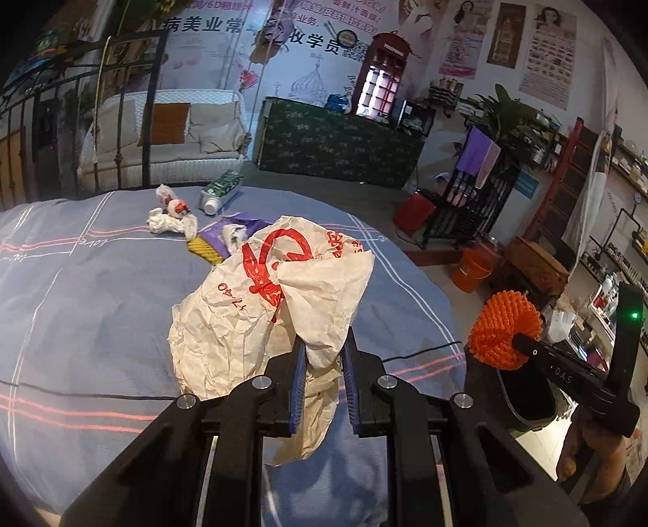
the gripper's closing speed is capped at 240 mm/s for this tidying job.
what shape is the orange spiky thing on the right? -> roughly round, like a ball
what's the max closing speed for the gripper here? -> it's capped at 240 mm/s.
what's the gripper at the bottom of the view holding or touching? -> it's at the crumpled paper bag with red printing.
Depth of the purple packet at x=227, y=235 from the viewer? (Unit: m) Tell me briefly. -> In camera coordinates, the purple packet at x=227, y=235 has a depth of 0.33 metres.
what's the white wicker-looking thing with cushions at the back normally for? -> sitting on
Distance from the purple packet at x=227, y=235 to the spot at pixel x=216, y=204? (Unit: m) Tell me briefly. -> The distance from the spot at pixel x=216, y=204 to the purple packet at x=227, y=235 is 0.16 metres.
